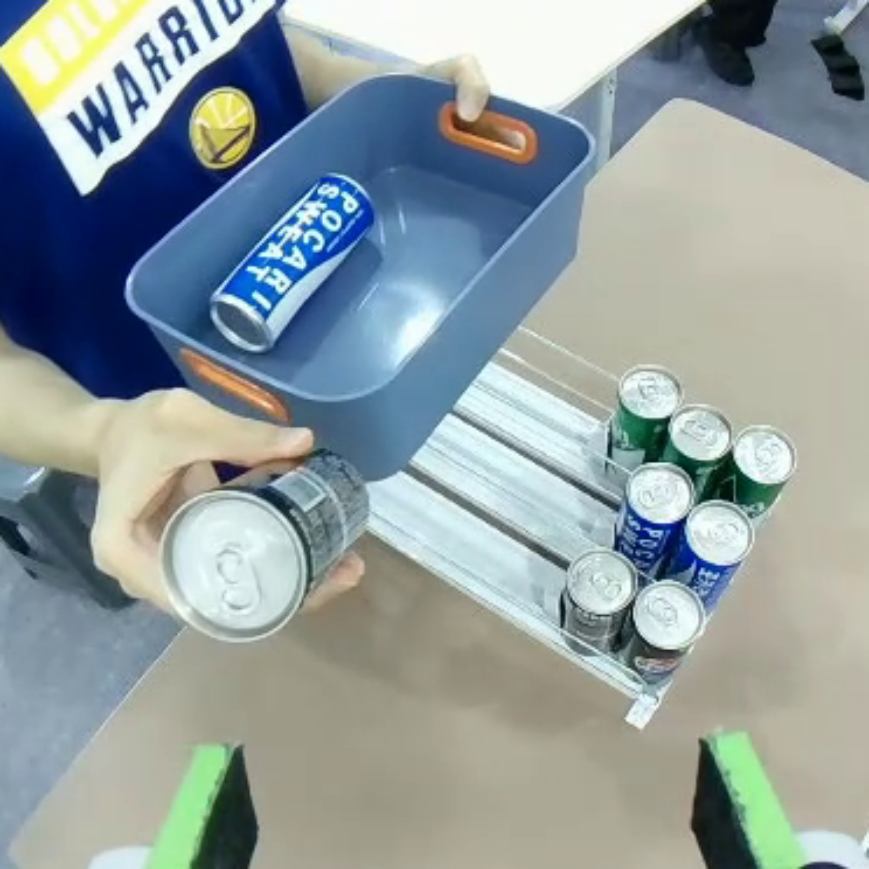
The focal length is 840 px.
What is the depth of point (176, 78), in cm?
54.0
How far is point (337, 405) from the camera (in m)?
0.46
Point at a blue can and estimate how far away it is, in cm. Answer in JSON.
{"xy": [318, 230], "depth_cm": 56.6}
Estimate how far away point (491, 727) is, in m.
0.68
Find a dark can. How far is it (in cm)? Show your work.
Pixel: (599, 592)
Opposite edges: (567, 586), (626, 608)
Apparent size = √((626 − 567)² + (608 − 586)²) = 63 px
Actual size ≈ 4.6 cm
Depth = focal length × actual size ÷ apparent size = 840 × 4.6 ÷ 63 = 61.3 cm
